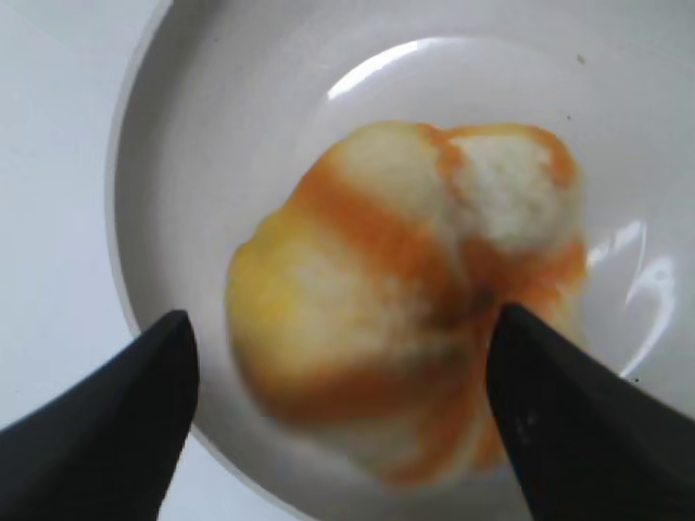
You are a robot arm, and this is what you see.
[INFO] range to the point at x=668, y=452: 2.6 inches
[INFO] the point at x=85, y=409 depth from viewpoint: 3.1 inches
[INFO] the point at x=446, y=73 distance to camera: 6.6 inches
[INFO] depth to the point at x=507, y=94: 6.5 inches
